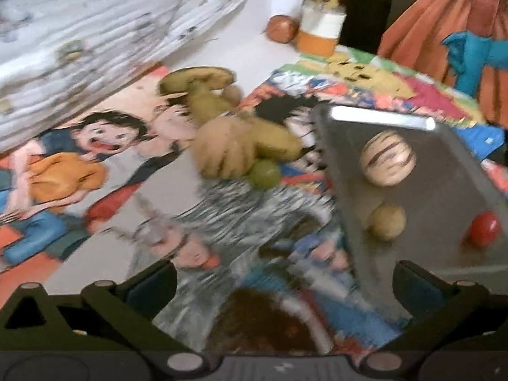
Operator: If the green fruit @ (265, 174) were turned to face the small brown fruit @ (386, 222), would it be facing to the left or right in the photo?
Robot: right
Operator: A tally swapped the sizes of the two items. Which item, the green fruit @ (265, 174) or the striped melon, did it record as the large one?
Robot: the green fruit
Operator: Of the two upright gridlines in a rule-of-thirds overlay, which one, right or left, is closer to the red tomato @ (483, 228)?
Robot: right
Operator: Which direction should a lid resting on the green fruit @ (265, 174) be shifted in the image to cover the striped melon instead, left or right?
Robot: right
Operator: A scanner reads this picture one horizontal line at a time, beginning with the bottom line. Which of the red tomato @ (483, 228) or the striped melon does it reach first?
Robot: the red tomato
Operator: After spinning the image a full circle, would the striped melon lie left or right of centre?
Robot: right
